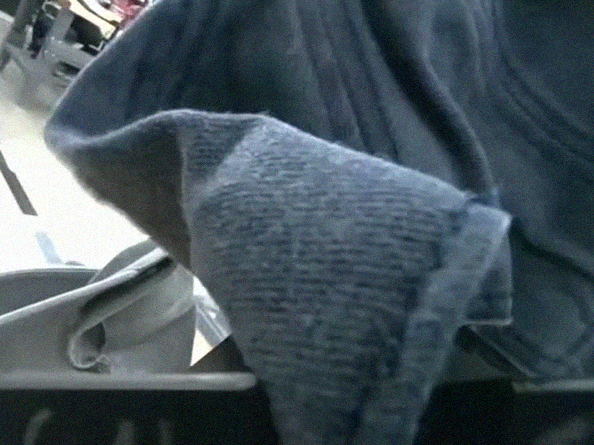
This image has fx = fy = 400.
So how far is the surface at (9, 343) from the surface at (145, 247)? 125 mm
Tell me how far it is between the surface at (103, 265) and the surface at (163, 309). 71 mm
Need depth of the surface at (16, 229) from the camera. 318 mm
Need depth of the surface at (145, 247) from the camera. 359 mm
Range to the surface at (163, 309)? 388 mm
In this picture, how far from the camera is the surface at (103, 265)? 375 mm
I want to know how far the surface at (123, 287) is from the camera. 317 mm
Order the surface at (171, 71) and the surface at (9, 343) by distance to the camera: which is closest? the surface at (171, 71)
